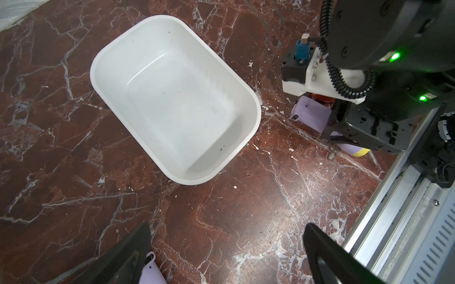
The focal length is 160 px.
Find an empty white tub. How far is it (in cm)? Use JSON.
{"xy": [103, 61], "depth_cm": 24.4}
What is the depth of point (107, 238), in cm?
24.3
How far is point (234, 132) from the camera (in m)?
0.28
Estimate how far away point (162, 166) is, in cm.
20.6
